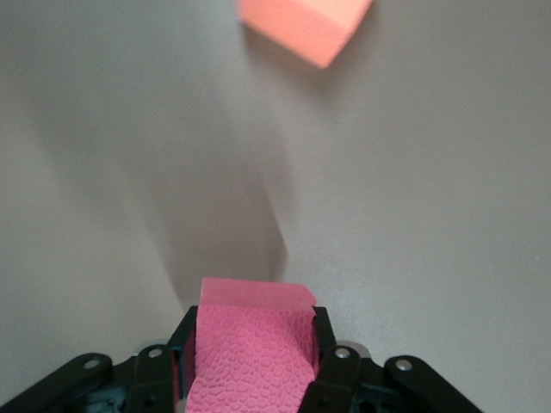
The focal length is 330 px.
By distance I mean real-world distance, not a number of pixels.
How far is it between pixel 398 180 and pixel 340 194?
0.039m

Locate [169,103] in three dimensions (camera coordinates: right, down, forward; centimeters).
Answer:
(-6.7, -6.5, 20.4)

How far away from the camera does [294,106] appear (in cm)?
20.8

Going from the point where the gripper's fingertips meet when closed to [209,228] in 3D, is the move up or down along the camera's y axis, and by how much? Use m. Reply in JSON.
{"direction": "up", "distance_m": 0.050}

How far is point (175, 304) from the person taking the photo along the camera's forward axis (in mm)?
226

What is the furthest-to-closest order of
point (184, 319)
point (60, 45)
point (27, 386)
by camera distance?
point (27, 386) > point (60, 45) > point (184, 319)

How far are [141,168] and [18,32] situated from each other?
0.102 meters

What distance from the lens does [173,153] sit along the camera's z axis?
209 millimetres

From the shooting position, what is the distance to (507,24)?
0.208 metres

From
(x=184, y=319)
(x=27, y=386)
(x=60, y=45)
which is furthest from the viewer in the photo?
(x=27, y=386)

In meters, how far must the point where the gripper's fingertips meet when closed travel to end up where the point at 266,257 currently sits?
0.067

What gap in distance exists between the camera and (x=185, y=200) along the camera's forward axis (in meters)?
0.214

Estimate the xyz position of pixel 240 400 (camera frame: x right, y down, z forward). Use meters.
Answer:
(-0.016, 0.083, 0.144)

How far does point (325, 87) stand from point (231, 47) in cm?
6.2

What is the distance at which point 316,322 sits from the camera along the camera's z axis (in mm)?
142

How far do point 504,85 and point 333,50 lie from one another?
12.6 centimetres

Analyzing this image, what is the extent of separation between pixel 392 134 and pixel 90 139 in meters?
0.190

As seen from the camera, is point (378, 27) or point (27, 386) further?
point (27, 386)

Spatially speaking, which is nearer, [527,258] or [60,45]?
[60,45]

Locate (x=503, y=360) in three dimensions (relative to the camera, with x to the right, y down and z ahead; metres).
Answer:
(0.167, 0.111, 0.245)

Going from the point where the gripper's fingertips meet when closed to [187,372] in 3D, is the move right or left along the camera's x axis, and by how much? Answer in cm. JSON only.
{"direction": "left", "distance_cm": 2.5}

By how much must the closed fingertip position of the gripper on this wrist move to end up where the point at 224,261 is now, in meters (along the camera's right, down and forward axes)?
(-0.026, -0.028, 0.058)

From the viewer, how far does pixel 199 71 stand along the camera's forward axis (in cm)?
20.1

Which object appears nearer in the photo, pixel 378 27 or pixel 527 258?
pixel 378 27

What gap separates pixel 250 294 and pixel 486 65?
204mm

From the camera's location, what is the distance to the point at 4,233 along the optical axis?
8.33 inches

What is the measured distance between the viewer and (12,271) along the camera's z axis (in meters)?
0.216
